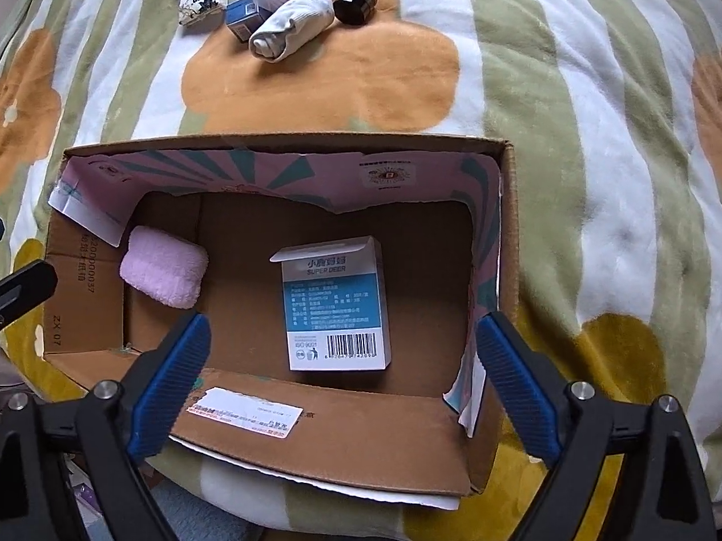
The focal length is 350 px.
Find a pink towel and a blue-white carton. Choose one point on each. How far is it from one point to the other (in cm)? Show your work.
Pink towel: at (164, 268), depth ≈ 23.7 cm
Blue-white carton: at (335, 305), depth ≈ 21.2 cm
Offset across the image ≈ 13.0 cm
Depth offset = 23.7 - 21.2 = 2.5 cm
Total distance = √(offset across the image² + depth offset²) = √(13.0² + 2.5²) = 13.2 cm
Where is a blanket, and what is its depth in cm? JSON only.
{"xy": [597, 117], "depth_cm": 20.4}
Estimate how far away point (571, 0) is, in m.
0.230
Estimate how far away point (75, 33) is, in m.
0.356
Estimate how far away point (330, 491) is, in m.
0.169
